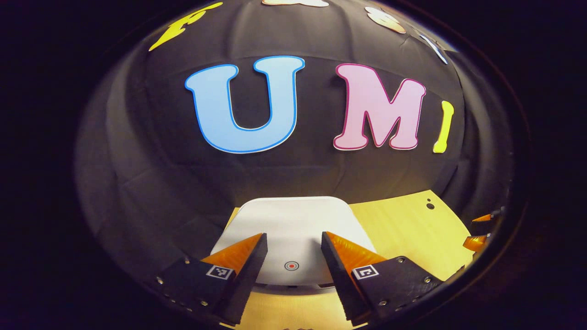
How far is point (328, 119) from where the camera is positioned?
387 millimetres

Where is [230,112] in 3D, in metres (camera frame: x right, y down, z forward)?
(-0.171, -0.175, 0.346)

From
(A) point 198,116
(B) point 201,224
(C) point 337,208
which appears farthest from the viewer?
(B) point 201,224

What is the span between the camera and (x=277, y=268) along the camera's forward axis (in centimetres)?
14.1

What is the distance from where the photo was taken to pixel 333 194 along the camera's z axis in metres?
0.578

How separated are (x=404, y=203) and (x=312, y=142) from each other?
0.612m

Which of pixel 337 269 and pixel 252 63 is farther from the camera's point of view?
pixel 252 63

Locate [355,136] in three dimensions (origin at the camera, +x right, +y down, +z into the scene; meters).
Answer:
(0.191, -0.115, 0.414)

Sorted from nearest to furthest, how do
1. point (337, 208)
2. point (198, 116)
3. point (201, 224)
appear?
1. point (337, 208)
2. point (198, 116)
3. point (201, 224)

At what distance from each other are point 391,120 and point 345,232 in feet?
1.355

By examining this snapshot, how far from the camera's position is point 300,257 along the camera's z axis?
159 millimetres

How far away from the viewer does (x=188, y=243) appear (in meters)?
0.541

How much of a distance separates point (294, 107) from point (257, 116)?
0.341 ft

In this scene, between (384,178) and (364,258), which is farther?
(384,178)

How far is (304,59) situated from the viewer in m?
0.284

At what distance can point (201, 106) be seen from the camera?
12.57 inches

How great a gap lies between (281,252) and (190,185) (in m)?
0.522

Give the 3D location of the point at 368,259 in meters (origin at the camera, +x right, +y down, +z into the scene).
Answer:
(0.058, 0.079, 0.082)

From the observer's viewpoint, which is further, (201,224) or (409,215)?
(201,224)

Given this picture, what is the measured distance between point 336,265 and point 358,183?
0.510 metres

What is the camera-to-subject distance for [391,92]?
1.044 ft

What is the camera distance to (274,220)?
0.237 metres

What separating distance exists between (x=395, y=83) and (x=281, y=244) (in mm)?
558
